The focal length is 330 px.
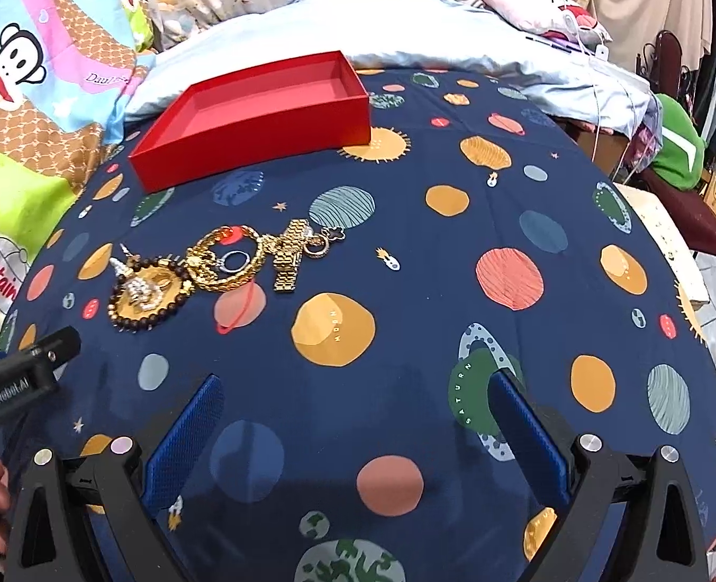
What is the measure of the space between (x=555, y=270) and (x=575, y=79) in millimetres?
556

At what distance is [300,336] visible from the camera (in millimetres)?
182

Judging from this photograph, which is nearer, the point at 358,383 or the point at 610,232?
the point at 358,383

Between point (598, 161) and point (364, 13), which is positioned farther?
point (364, 13)

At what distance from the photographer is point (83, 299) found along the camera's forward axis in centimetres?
21.0

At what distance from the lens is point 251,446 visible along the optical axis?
0.15 metres

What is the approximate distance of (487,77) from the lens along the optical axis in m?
0.44

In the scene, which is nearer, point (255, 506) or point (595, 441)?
point (595, 441)

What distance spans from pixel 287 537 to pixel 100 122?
0.61 meters

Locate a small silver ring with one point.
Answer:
[233, 262]

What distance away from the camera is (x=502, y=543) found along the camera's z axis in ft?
0.35

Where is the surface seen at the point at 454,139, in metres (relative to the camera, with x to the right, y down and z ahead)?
(0.098, -0.152, 0.296)

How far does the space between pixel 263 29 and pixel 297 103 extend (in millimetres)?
628

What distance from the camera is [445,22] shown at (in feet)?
2.21

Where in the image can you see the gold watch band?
[288,257]

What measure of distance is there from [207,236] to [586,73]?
75.9cm

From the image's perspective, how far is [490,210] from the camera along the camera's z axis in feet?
0.76

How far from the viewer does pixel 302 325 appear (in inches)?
7.32

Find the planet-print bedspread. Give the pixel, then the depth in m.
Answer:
[461, 257], 0.206 m

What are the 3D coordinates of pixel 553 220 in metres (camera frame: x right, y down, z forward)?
(0.154, -0.055, 0.222)
